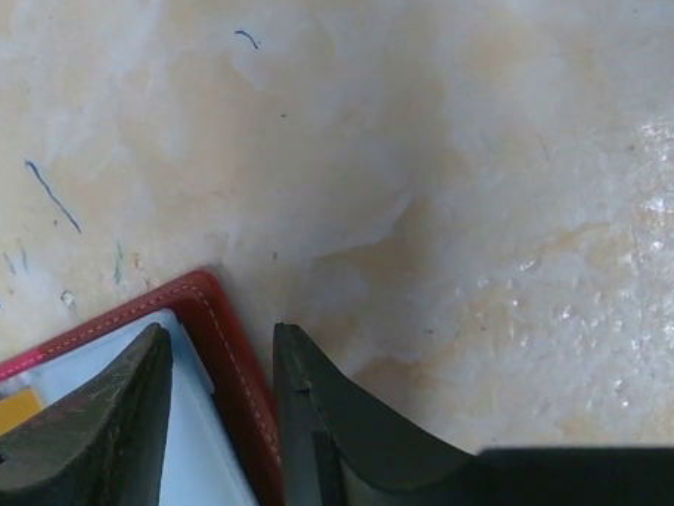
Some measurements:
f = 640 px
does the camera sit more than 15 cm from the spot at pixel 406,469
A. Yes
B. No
B.
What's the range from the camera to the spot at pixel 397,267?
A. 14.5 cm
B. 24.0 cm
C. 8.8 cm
A.
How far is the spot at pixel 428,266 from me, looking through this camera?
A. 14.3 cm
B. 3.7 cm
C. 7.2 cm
A.
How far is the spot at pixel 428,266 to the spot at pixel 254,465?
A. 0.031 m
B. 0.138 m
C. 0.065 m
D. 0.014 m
C.
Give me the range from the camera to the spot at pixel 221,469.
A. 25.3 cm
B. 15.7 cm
B.
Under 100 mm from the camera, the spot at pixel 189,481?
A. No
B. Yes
A.
